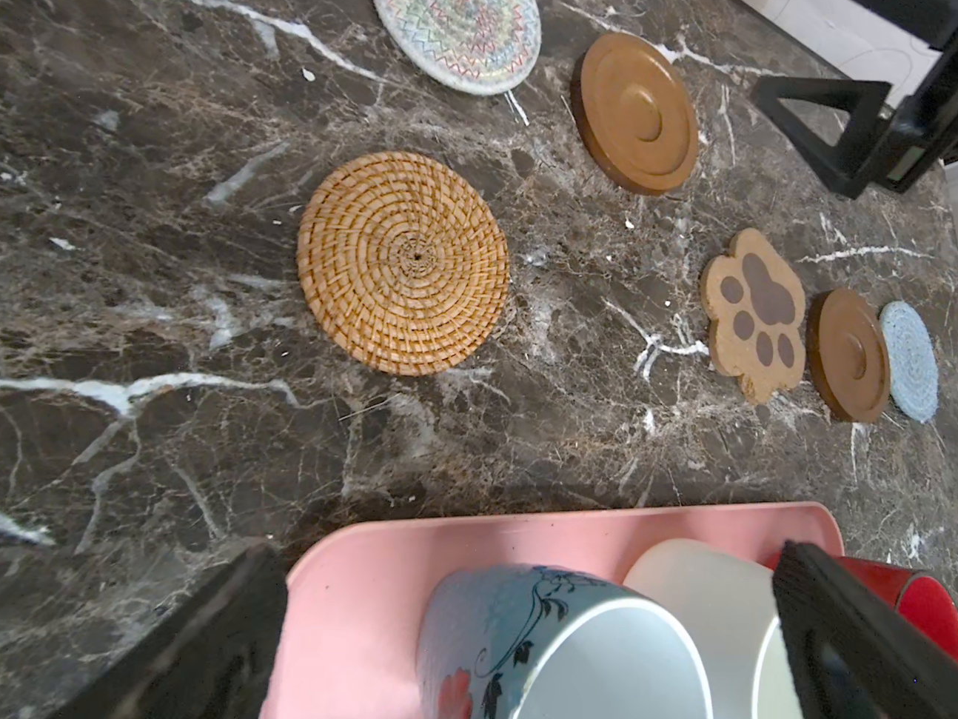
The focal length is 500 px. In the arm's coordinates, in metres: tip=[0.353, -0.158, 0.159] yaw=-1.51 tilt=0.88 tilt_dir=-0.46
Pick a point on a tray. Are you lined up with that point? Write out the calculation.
Tray: at (348, 587)
Going straight down, the gripper lands at: (348, 502)
Error right in the picture ~ 0.001 m
Error up in the picture ~ -0.031 m
Picture right, in the arm's axes = (cos(yaw), sin(yaw)) = (cos(-1.51), sin(-1.51)) = (0.061, -0.998)
Picture up, in the arm's axes = (-sin(yaw), cos(yaw)) = (0.998, 0.061)
Move = error right * picture right + error up * picture up = 0.001 * (0.061, -0.998) + (-0.031) * (0.998, 0.061) = (-0.031, -0.003) m
Goal = tip + move = (0.353, -0.158) + (-0.031, -0.003) = (0.322, -0.161) m
Distance to move = sqrt((-0.031)**2 + (-0.003)**2) = 0.031 m
Lined up (within 0.02 m)? 0.031 >= 0.02, so no
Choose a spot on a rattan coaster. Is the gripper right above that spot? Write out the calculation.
Rattan coaster: at (403, 263)
Going straight down, the gripper lands at: (348, 502)
Error right in the picture ~ 0.015 m
Error up in the picture ~ 0.103 m
Picture right, in the arm's axes = (cos(yaw), sin(yaw)) = (cos(-1.51), sin(-1.51)) = (0.061, -0.998)
Picture up, in the arm's axes = (-sin(yaw), cos(yaw)) = (0.998, 0.061)
Move = error right * picture right + error up * picture up = 0.015 * (0.061, -0.998) + 0.103 * (0.998, 0.061) = (0.104, -0.009) m
Goal = tip + move = (0.353, -0.158) + (0.104, -0.009) = (0.457, -0.167) m
Distance to move = sqrt(0.104**2 + (-0.009)**2) = 0.104 m
Lined up (within 0.02 m)? 0.104 >= 0.02, so no
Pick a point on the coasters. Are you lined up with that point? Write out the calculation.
Coasters: at (455, 2)
Going straight down, the gripper lands at: (348, 502)
Error right in the picture ~ 0.034 m
Error up in the picture ~ 0.253 m
Picture right, in the arm's axes = (cos(yaw), sin(yaw)) = (cos(-1.51), sin(-1.51)) = (0.061, -0.998)
Picture up, in the arm's axes = (-sin(yaw), cos(yaw)) = (0.998, 0.061)
Move = error right * picture right + error up * picture up = 0.034 * (0.061, -0.998) + 0.253 * (0.998, 0.061) = (0.255, -0.018) m
Goal = tip + move = (0.353, -0.158) + (0.255, -0.018) = (0.608, -0.176) m
Distance to move = sqrt(0.255**2 + (-0.018)**2) = 0.256 m
Lined up (within 0.02 m)? 0.256 >= 0.02, so no
